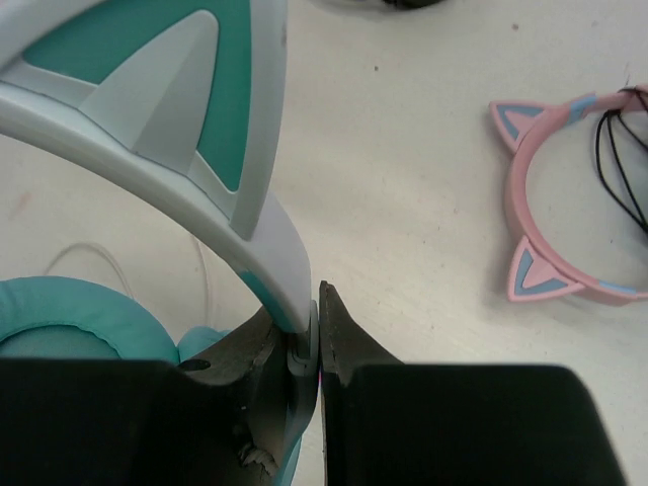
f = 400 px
Estimate depth: the headphones at (x=238, y=142). Give it in centimeters. Answer in a sentence. (Use "not visible" if it's out of view.)

The distance between the lens and the headphones at (x=238, y=142) is 7 cm.

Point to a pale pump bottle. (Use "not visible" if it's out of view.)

not visible

I'd like to know the distance between the teal cups at (x=71, y=324) and the point at (x=619, y=358). Give it in centimeters. Answer in a sentence. (Use "not visible" if it's out of view.)

The segment joining the teal cups at (x=71, y=324) and the point at (x=619, y=358) has a length of 35 cm.

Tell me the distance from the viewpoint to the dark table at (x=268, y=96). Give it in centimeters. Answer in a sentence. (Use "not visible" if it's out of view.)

not visible

Where in the image do you see the table, and how far from the camera (in centimeters)? (Use "not visible" if it's out of view.)

(x=405, y=152), 34 cm

How far away from the viewer does the point at (x=280, y=216) sit in centimeters? Answer in a sentence.

Seen from the camera, the point at (x=280, y=216) lies at a depth of 9 cm.

How far is the point at (x=490, y=322) from me, looking through this camera in centimeters? Answer in a sentence.

In this image, the depth of the point at (x=490, y=322) is roughly 31 cm.

